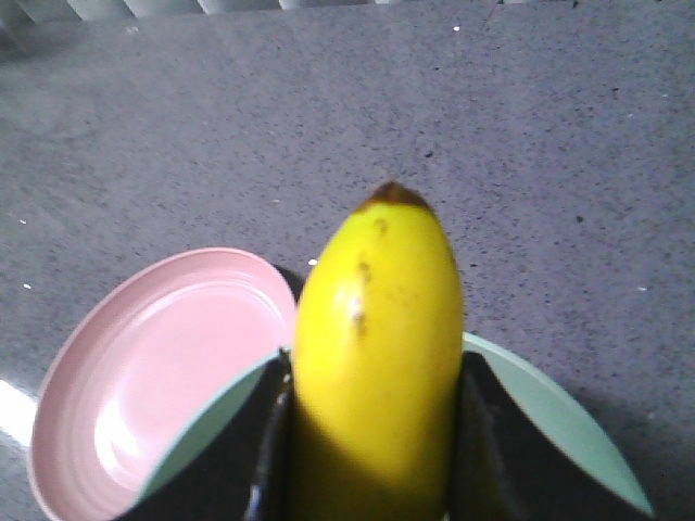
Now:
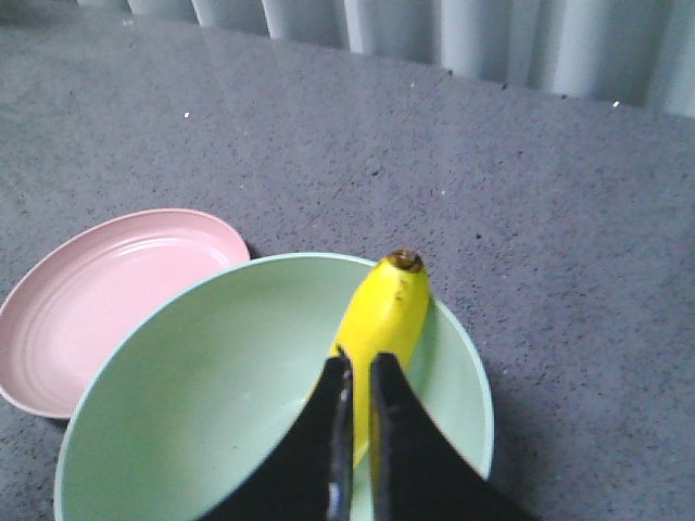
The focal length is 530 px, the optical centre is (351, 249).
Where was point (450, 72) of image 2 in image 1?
[500, 1]
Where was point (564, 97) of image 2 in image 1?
[657, 1]
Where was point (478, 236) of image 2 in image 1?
[579, 218]
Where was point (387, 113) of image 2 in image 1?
[430, 72]
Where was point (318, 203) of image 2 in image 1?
hidden
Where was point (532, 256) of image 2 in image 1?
[662, 236]
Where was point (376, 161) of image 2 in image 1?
[428, 137]
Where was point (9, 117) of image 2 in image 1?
[31, 162]
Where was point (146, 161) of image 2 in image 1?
[170, 187]
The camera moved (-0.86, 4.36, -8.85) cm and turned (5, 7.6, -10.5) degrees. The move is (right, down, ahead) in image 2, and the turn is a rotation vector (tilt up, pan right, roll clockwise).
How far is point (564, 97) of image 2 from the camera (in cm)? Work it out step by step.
Match in image 1: (657, 1)
Lens distortion: small
With the camera's turn undone = (657, 1) rotated by (-5, -7.6, 10.5) degrees = (594, 117)
Parallax in x = 594 - 564 = 30 px
Pixels from centre = 594 - 351 = 243 px
Depth = (focal length * move right - pixels from centre * move ahead) / parallax = (530 * (-0.86) - 243 * (-8.85)) / 30 = (-455.8 - (-2150.55)) / 30 = 1694.75 / 30 = 56.5 cm
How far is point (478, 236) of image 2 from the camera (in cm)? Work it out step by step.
Match in image 1: (579, 218)
Lens distortion: small
With the camera's turn undone = (579, 218) rotated by (-5, -7.6, 10.5) degrees = (498, 298)
Parallax in y = 298 - 236 = 62 px
Pixels from centre = 298 - 249 = 49 px
Depth = (focal length * move down - pixels from centre * move ahead) / parallax = (530 * 4.36 - 49 * (-8.85)) / 62 = (2310.8 - (-433.65)) / 62 = 2744.45 / 62 = 44.3 cm
